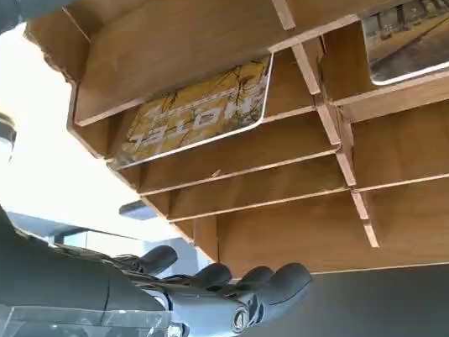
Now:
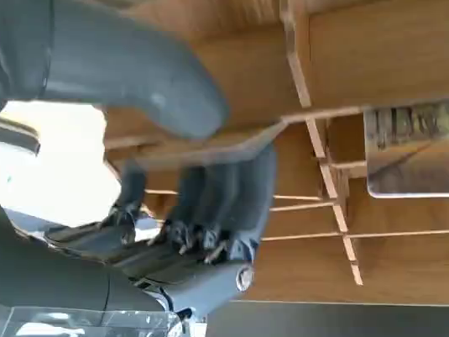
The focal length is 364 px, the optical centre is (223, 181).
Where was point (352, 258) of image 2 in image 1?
[365, 217]
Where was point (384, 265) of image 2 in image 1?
[402, 223]
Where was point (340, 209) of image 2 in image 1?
[345, 159]
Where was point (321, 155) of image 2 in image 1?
[316, 90]
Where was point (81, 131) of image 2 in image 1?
[62, 115]
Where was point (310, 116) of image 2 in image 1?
[296, 39]
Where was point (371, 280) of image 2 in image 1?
[388, 241]
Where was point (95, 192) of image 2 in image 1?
[91, 182]
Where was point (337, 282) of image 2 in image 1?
[350, 247]
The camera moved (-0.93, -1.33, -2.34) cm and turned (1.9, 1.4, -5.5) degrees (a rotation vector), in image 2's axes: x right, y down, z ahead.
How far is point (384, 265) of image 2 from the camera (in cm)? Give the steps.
Match in image 1: (402, 223)
Lens distortion: small
Without the rotation = (402, 223) rotated by (-1.9, -1.4, 5.5) degrees = (387, 251)
Shift in y = 251 - 265 = -14 px
Pixels from centre = 251 - 181 = 70 px
Depth = (focal length * move down - pixels from centre * move ahead) / shift = (364 * (-1.33) - 70 * (-2.34)) / (-14) = (-484.12 - (-163.8)) / (-14) = -320.32 / (-14) = 22.9 cm
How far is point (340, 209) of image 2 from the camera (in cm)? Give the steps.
Match in image 1: (345, 159)
Lens distortion: small
Without the rotation = (345, 159) rotated by (-1.9, -1.4, 5.5) degrees = (336, 182)
Shift in y = 182 - 209 = -27 px
Pixels from centre = 182 - 181 = 1 px
Depth = (focal length * move down - pixels from centre * move ahead) / shift = (364 * (-1.33) - 1 * (-2.34)) / (-27) = (-484.12 - (-2.34)) / (-27) = -481.78 / (-27) = 17.8 cm
